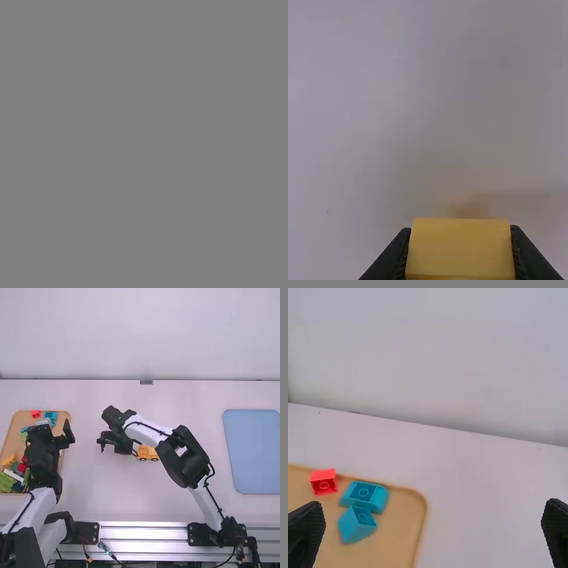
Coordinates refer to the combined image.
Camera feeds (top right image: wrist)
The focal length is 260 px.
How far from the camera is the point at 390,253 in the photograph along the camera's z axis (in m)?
0.073

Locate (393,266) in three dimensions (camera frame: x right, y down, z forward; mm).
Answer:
(-9, 33, 67)

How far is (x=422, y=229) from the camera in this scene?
8.3 centimetres

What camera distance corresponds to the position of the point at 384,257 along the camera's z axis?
0.233 feet

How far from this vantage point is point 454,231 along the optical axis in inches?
3.19

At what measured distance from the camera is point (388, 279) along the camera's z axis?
0.063m

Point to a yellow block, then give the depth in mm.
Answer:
(460, 238), 79 mm

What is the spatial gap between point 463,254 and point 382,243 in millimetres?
66

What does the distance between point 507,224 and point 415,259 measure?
0.031 m

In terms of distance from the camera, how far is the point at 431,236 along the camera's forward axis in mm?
81

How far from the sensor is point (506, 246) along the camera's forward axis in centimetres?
7.7

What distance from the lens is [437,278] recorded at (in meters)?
0.073

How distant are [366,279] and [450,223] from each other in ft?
0.103

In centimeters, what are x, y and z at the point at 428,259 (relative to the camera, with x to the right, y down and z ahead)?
(0.0, 3.5, 7.6)
